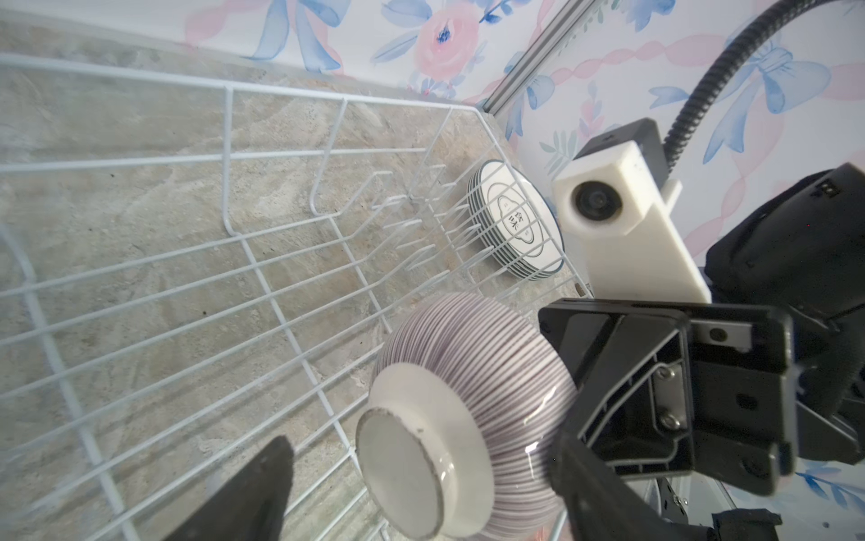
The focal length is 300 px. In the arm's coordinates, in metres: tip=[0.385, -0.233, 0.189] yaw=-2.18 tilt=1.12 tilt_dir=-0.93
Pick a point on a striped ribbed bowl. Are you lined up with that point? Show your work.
Striped ribbed bowl: pixel (473, 393)
Spot straight below the gripper: (387, 457)
Error right in the picture ≈ 0.018 m
Error up in the picture ≈ 0.018 m
Picture right, in the arm's axes = (cos(yaw), sin(yaw)) = (cos(-2.18), sin(-2.18)) = (-0.572, -0.820)
Picture up, in the arm's axes = (-sin(yaw), cos(yaw)) = (0.820, -0.572)
Move = error right × picture right + error up × picture up = 0.018 × (-0.572, -0.820) + 0.018 × (0.820, -0.572) = (0.004, -0.025) m
Goal = tip + move = (0.385, -0.233) + (0.004, -0.025) = (0.389, -0.258) m
Distance to move = √(0.004² + (-0.025)²) = 0.025 m
Lined up (within 0.02 m)? 0.025 ≥ 0.02, so no
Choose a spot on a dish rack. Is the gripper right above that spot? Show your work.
Dish rack: pixel (214, 275)
Spot straight below the gripper: (387, 457)
Error right in the picture ≈ -0.086 m
Error up in the picture ≈ 0.123 m
Picture right, in the arm's axes = (cos(yaw), sin(yaw)) = (cos(-2.18), sin(-2.18)) = (-0.572, -0.820)
Picture up, in the arm's axes = (-sin(yaw), cos(yaw)) = (0.820, -0.572)
Move = error right × picture right + error up × picture up = -0.086 × (-0.572, -0.820) + 0.123 × (0.820, -0.572) = (0.150, 0.000) m
Goal = tip + move = (0.385, -0.233) + (0.150, 0.000) = (0.535, -0.233) m
Distance to move = √(0.150² + 0.000²) = 0.150 m
Lined up (within 0.02 m)? 0.150 ≥ 0.02, so no
